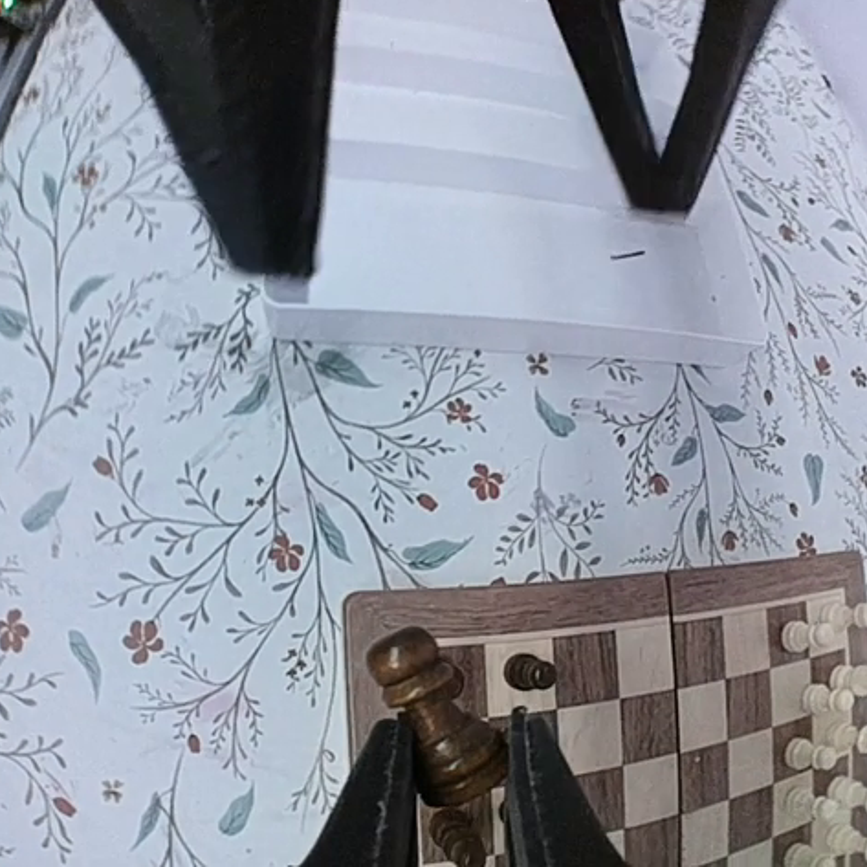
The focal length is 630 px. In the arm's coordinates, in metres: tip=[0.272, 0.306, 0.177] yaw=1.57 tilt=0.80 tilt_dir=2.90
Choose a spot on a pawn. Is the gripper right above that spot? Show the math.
Pawn: pixel (459, 748)
Spot straight below the gripper: (369, 679)
Offset right in the image ≈ -0.003 m
Offset up in the image ≈ 0.001 m
Image right, in the arm's axes = (cos(yaw), sin(yaw)) = (cos(1.57), sin(1.57)) = (0.001, 1.000)
Image up, in the arm's axes = (-sin(yaw), cos(yaw)) = (-1.000, 0.001)
Move = offset right × image right + offset up × image up = -0.003 × (0.001, 1.000) + 0.001 × (-1.000, 0.001) = (-0.001, -0.003) m
Target = tip + move = (0.272, 0.306) + (-0.001, -0.003) = (0.271, 0.303) m
Length of the move = √((-0.001)² + (-0.003)²) = 0.003 m
Lined up (within 0.02 m)? 0.003 < 0.02, so yes
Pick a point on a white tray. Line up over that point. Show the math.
White tray: pixel (479, 226)
Spot straight below the gripper: (369, 679)
Offset right in the image ≈ 0.057 m
Offset up in the image ≈ 0.227 m
Image right, in the arm's axes = (cos(yaw), sin(yaw)) = (cos(1.57), sin(1.57)) = (0.001, 1.000)
Image up, in the arm's axes = (-sin(yaw), cos(yaw)) = (-1.000, 0.001)
Move = offset right × image right + offset up × image up = 0.057 × (0.001, 1.000) + 0.227 × (-1.000, 0.001) = (-0.227, 0.057) m
Target = tip + move = (0.272, 0.306) + (-0.227, 0.057) = (0.045, 0.363) m
Length of the move = √((-0.227)² + 0.057²) = 0.234 m
Lined up before the move (within 0.02 m)? 0.234 ≥ 0.02, so no
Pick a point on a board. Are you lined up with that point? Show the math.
Board: pixel (675, 712)
Spot straight below the gripper: (369, 679)
Offset right in the image ≈ 0.134 m
Offset up in the image ≈ -0.024 m
Image right, in the arm's axes = (cos(yaw), sin(yaw)) = (cos(1.57), sin(1.57)) = (0.001, 1.000)
Image up, in the arm's axes = (-sin(yaw), cos(yaw)) = (-1.000, 0.001)
Move = offset right × image right + offset up × image up = 0.134 × (0.001, 1.000) + (-0.024) × (-1.000, 0.001) = (0.024, 0.134) m
Target = tip + move = (0.272, 0.306) + (0.024, 0.134) = (0.296, 0.440) m
Length of the move = √(0.024² + 0.134²) = 0.136 m
Lined up (within 0.02 m)? 0.136 ≥ 0.02, so no
